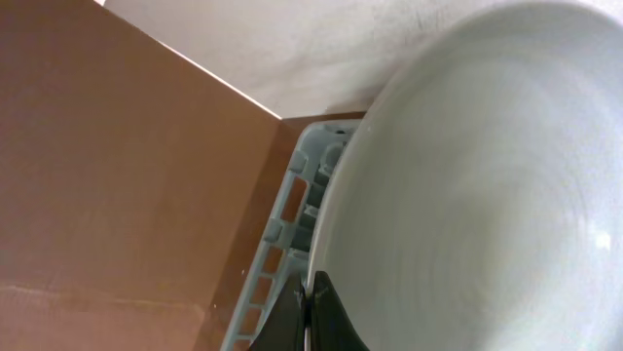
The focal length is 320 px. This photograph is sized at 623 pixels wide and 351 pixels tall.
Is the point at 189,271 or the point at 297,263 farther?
the point at 189,271

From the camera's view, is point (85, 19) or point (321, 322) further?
point (85, 19)

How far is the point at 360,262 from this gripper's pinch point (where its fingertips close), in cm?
3.3

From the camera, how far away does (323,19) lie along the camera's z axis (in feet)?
1.09

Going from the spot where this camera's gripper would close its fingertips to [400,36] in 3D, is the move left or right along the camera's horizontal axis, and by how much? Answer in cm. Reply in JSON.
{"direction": "right", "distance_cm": 9.0}

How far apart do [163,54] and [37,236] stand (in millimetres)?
330

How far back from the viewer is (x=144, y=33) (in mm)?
506

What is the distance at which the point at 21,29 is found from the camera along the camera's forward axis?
1.353ft

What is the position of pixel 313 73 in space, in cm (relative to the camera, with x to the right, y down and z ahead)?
(0.2, -14.8, 45.6)

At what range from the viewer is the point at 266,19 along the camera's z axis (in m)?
0.37

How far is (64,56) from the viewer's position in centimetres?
44.1

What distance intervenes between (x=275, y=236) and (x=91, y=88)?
1.164ft

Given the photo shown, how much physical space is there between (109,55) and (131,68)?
34 millimetres

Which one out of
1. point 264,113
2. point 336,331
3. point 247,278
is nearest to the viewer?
point 336,331

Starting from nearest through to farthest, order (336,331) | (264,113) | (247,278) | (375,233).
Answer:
1. (336,331)
2. (375,233)
3. (247,278)
4. (264,113)

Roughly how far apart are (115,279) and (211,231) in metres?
0.17

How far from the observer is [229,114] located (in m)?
0.61

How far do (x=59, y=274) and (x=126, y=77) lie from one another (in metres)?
0.31

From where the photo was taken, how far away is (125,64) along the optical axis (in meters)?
0.49

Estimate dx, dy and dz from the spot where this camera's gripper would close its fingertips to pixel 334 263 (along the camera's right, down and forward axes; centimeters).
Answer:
(0.9, -0.1, 2.3)

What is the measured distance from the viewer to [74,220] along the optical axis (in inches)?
18.14

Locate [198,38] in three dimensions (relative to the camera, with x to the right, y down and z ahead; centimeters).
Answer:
(-17.2, -20.7, 47.2)

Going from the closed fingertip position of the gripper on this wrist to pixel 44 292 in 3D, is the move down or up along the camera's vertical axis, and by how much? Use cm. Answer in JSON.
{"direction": "down", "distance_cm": 13.0}

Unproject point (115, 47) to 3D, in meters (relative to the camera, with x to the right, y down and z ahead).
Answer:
(-0.303, -0.198, 0.481)

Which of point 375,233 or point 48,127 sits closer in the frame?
point 375,233

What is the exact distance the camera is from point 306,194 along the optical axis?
0.43 m

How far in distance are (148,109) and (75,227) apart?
0.21 m
